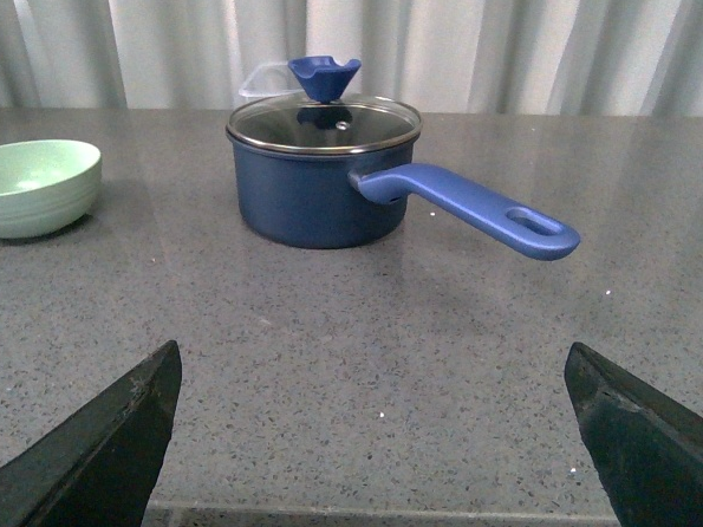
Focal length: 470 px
> When the long blue handle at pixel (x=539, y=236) is moved to the dark navy saucepan, does it go right or left in the photo?
A) left
B) right
A
> After the gripper moves 8 centimetres in its pointing direction, are the fingertips short of the point level with the long blue handle?
A) Yes
B) No
A
> Is the dark navy saucepan farther from or closer to the camera than the long blue handle? State which.
A) farther
B) closer
A
